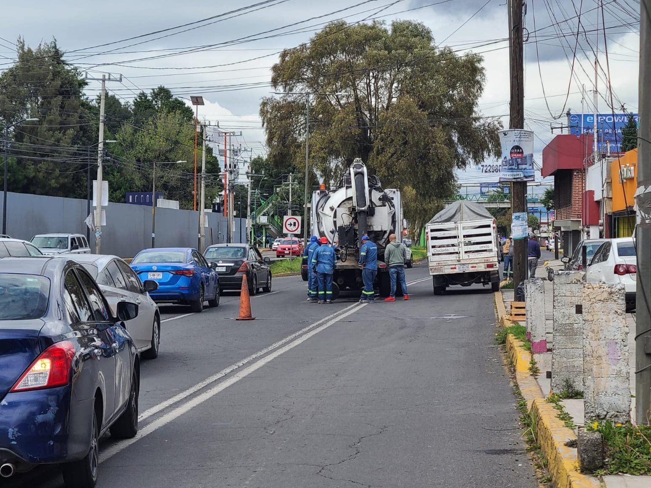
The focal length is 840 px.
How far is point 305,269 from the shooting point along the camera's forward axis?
95.4 ft

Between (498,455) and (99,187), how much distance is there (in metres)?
36.6

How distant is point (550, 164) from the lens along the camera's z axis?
63040mm

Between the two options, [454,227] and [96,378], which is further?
[454,227]

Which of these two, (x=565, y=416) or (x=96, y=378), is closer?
(x=96, y=378)

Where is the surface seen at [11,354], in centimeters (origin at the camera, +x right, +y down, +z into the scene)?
(-188, 66, 504)

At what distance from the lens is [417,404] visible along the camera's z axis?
873cm

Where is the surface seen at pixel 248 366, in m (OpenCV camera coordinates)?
(-1.05, 1.69, 11.55)

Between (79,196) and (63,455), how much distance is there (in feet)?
247

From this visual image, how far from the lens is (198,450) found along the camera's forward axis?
6816 millimetres

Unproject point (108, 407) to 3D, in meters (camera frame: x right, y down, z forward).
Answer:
(-1.57, 1.18, 6.08)

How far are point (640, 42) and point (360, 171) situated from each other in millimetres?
18873

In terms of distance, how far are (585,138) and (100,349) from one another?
53.3 m

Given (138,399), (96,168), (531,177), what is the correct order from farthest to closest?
(96,168)
(531,177)
(138,399)

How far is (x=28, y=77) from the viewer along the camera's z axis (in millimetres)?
76537

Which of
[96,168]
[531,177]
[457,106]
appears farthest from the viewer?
[96,168]

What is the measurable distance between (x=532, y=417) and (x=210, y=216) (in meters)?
70.0

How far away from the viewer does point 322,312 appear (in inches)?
804

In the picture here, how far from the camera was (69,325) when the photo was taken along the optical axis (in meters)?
5.57

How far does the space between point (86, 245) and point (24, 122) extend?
43.4 m

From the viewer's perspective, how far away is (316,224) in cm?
2584

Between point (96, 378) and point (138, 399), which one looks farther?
point (138, 399)

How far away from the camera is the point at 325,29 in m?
49.8
